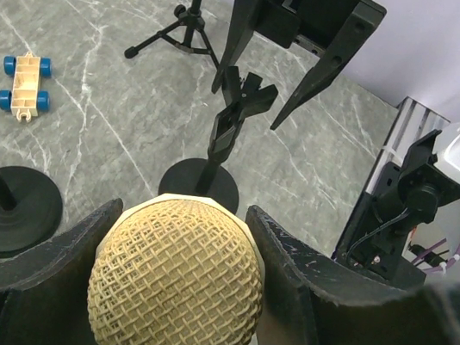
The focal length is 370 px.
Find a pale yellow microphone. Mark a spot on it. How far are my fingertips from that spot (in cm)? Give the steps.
Where the fingertips would meet: at (185, 211), depth ≈ 14.9 cm
Pale yellow microphone: at (177, 277), depth ≈ 9.0 cm
Ahead = object depth − fingertip depth = 9.0 − 14.9 = -5.9 cm
Right of the fingertips ≈ 0.1 cm
Down from the fingertips ≈ 0.9 cm
Total distance = √(ahead² + right² + down²) = √((-5.9)² + 0.1² + 0.9²) = 6.0 cm
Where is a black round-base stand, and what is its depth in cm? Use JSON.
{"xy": [2, 231], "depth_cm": 41.3}
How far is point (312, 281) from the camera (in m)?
0.075
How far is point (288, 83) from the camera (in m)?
0.672
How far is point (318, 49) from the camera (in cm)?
34.4
